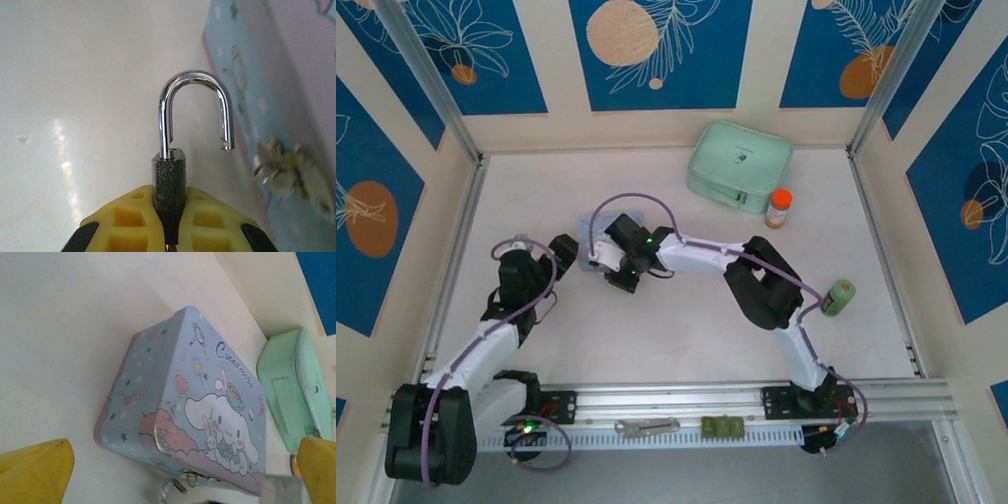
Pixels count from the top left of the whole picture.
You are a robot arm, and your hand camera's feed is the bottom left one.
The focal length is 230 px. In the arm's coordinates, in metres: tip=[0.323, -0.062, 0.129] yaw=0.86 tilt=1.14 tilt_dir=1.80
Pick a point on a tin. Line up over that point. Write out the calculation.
Tin: pixel (186, 395)
Going straight down, the gripper lands at: (60, 452)
Error right in the image ~ 0.051 m
Error up in the image ~ 0.039 m
Image right, in the arm's axes = (cos(yaw), sin(yaw)) = (cos(0.86), sin(0.86)) = (0.652, 0.758)
Image up, in the arm's axes = (-sin(yaw), cos(yaw)) = (-0.758, 0.652)
Move = error right * image right + error up * image up = 0.051 * (0.652, 0.758) + 0.039 * (-0.758, 0.652) = (0.004, 0.064) m
Goal = tip + move = (0.323, -0.062) + (0.004, 0.064) = (0.327, 0.002) m
Distance to move = sqrt(0.004**2 + 0.064**2) = 0.064 m
Lined up before the move (within 0.02 m)? 0.064 >= 0.02, so no
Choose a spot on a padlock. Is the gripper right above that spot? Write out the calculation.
Padlock: pixel (179, 485)
Going straight down, the gripper lands at: (60, 452)
Error right in the image ~ 0.127 m
Error up in the image ~ -0.034 m
Image right, in the arm's axes = (cos(yaw), sin(yaw)) = (cos(0.86), sin(0.86)) = (0.652, 0.758)
Image up, in the arm's axes = (-sin(yaw), cos(yaw)) = (-0.758, 0.652)
Move = error right * image right + error up * image up = 0.127 * (0.652, 0.758) + (-0.034) * (-0.758, 0.652) = (0.109, 0.074) m
Goal = tip + move = (0.323, -0.062) + (0.109, 0.074) = (0.432, 0.012) m
Distance to move = sqrt(0.109**2 + 0.074**2) = 0.132 m
Lined up (within 0.02 m)? 0.132 >= 0.02, so no
